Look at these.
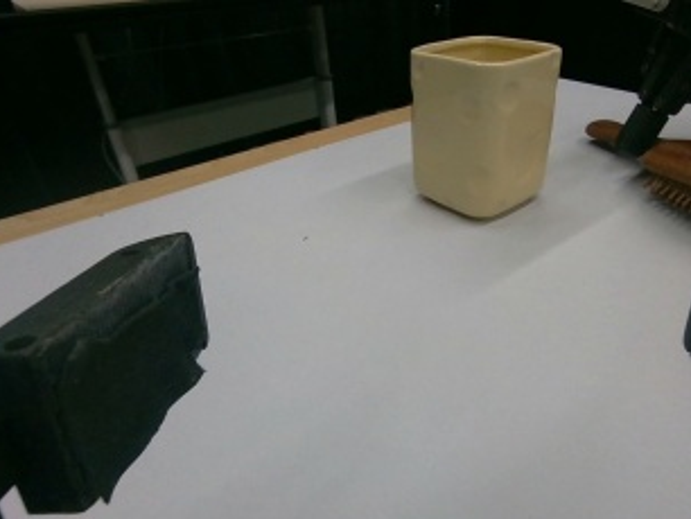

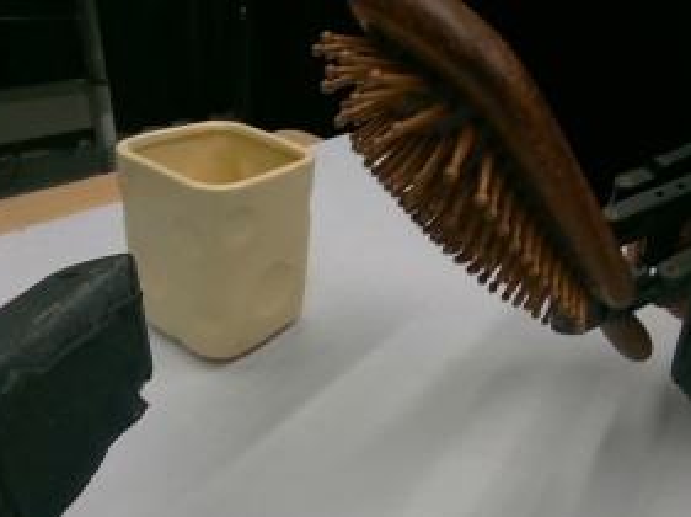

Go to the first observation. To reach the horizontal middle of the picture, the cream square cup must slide left.
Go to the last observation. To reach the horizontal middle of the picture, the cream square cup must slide right.
